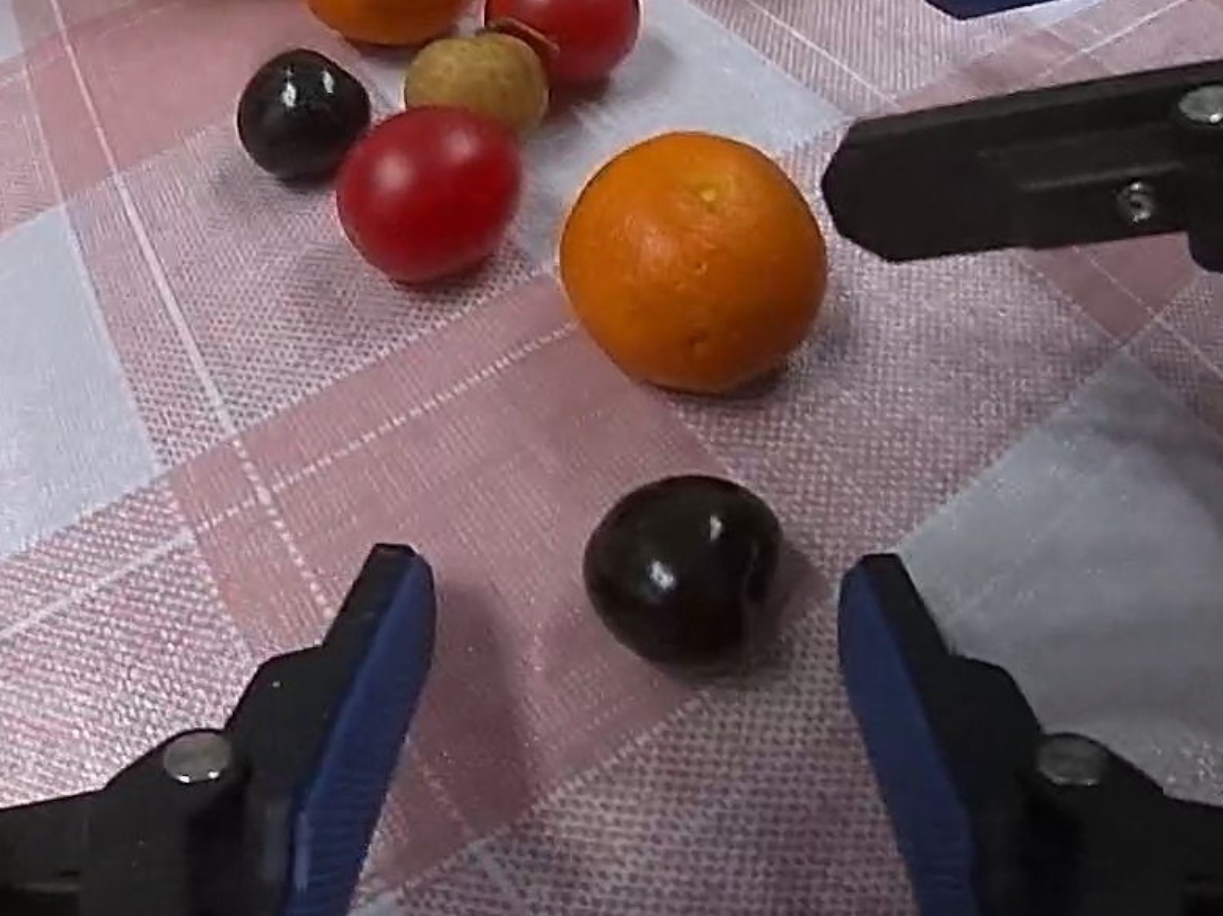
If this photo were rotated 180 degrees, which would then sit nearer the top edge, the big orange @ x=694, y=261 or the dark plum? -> the dark plum
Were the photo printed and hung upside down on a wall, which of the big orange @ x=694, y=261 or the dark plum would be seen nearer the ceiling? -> the dark plum
